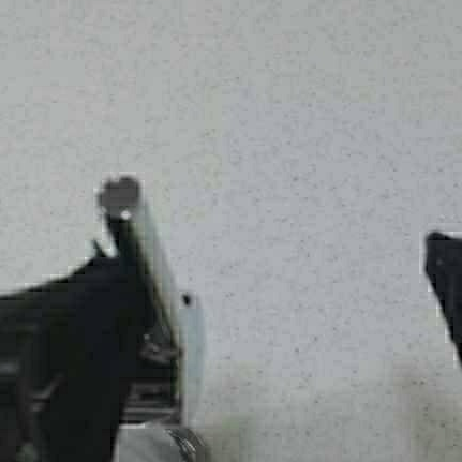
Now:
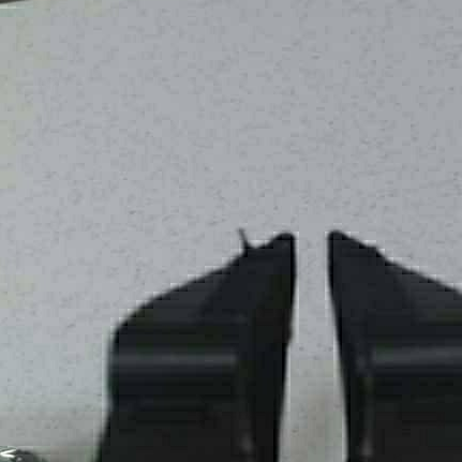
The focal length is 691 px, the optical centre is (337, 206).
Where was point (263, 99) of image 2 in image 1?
[384, 69]
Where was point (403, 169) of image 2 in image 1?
out of view
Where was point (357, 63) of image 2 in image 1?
out of view
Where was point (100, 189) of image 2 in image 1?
[209, 159]
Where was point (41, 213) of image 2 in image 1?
[146, 183]
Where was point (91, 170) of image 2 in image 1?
[199, 139]
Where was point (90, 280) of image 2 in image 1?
[200, 257]
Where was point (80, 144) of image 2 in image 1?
[187, 110]
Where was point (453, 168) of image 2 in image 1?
out of view
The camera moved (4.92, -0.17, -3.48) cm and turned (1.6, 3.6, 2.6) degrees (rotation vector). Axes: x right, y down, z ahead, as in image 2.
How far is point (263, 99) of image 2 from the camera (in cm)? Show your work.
Same point in image 1: (384, 69)
Lens distortion: small
Corrected for the turn = (384, 69) rotated by (-1.6, -3.6, -2.6) degrees = (335, 88)
Shift in x = 335 - 263 = 72 px
Pixels from centre = 335 - 337 = -2 px
Depth = (focal length × move right - pixels from centre × move ahead) / shift = (691 × 4.92 - (-2) × (-3.48)) / 72 = (3399.72 - 6.96) / 72 = 3392.76 / 72 = 47.1 cm
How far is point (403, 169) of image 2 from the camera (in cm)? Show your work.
Same point in image 1: out of view, so can't triangulate
Depth ≈ 42.2 cm
